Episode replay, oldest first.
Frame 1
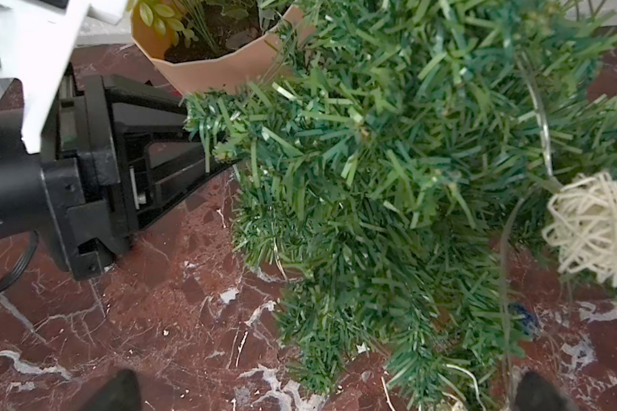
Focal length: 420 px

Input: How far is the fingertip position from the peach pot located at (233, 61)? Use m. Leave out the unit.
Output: 0.332
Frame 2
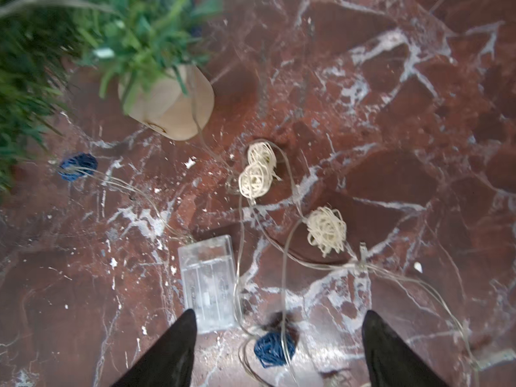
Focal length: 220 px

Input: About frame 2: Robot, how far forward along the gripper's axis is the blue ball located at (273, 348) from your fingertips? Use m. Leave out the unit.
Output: 0.046
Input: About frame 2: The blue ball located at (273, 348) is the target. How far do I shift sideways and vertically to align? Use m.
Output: left: 0.004; down: 0.099
